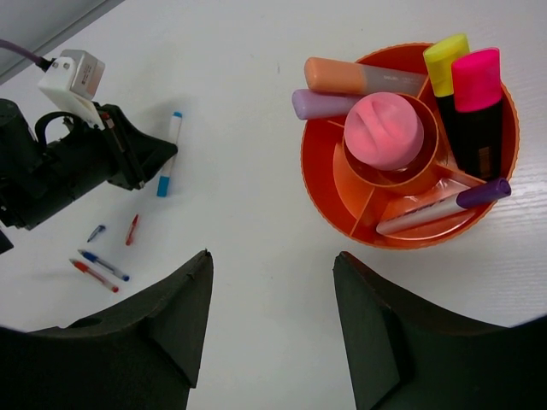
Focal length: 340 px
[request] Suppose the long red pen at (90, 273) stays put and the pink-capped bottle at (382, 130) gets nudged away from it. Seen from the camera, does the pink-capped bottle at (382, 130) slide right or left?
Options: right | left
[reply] right
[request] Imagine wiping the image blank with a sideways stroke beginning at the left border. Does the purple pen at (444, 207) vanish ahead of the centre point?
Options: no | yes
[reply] no
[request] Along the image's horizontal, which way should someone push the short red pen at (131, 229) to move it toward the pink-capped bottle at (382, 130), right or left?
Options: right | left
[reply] right
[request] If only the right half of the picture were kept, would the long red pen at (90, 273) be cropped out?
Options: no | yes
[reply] yes
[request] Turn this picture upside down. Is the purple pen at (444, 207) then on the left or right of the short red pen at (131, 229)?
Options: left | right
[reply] left
